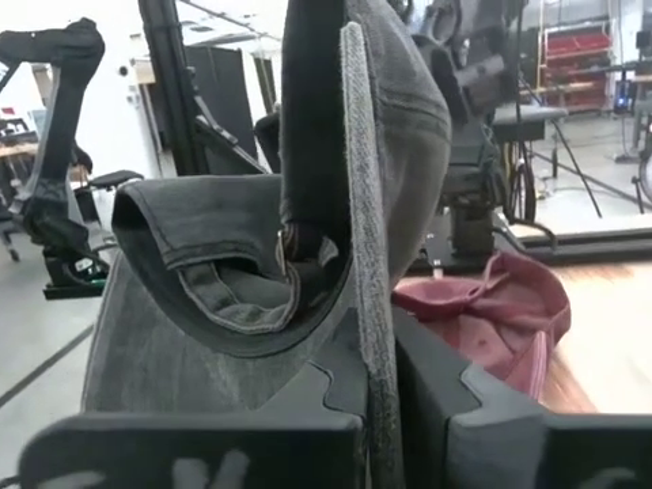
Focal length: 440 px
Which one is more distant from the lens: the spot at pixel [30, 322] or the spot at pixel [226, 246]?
The spot at pixel [30, 322].
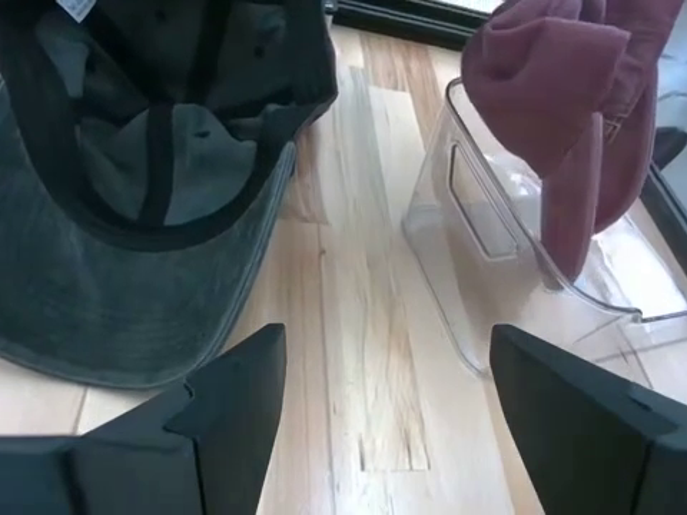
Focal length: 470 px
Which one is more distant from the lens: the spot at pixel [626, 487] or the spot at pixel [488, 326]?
The spot at pixel [488, 326].
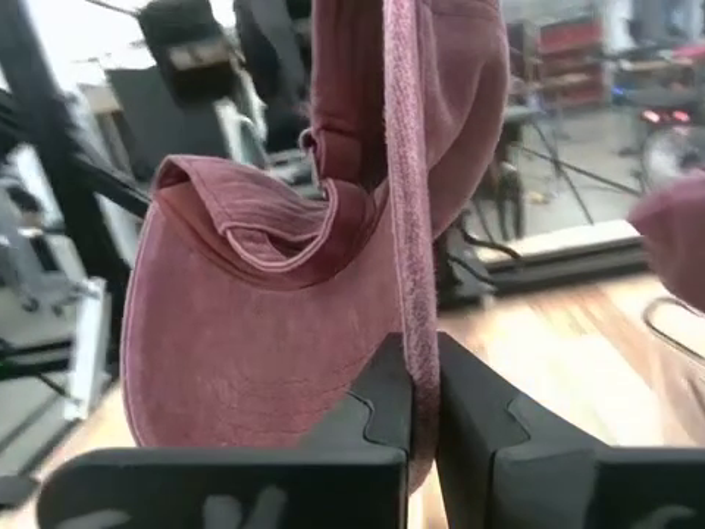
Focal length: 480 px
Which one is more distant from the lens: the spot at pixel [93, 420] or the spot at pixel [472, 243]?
The spot at pixel [472, 243].
